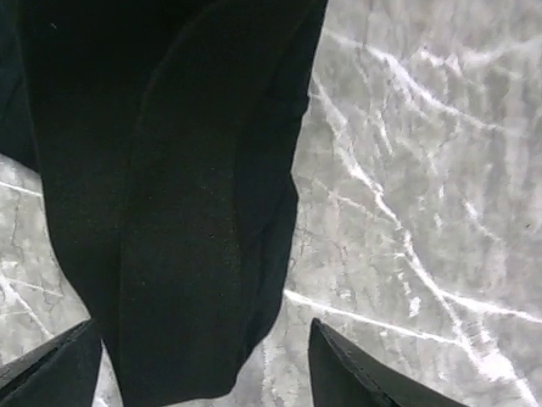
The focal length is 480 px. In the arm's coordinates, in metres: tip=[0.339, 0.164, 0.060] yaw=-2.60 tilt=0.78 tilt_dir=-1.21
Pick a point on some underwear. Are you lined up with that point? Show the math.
Underwear: pixel (167, 179)
Spot straight below the gripper: (190, 314)
Gap right in the image ≈ -0.009 m
Gap up in the image ≈ 0.050 m
Image right, in the arm's axes = (cos(yaw), sin(yaw)) = (cos(-2.60), sin(-2.60)) = (-0.857, -0.516)
Image up, in the arm's axes = (-sin(yaw), cos(yaw)) = (0.516, -0.857)
Move = gap right × image right + gap up × image up = -0.009 × (-0.857, -0.516) + 0.050 × (0.516, -0.857) = (0.034, -0.038) m
Goal = tip + move = (0.339, 0.164) + (0.034, -0.038) = (0.373, 0.126) m
Distance to move = √(0.034² + (-0.038)²) = 0.051 m
Lined up (within 0.02 m)? 0.051 ≥ 0.02, so no
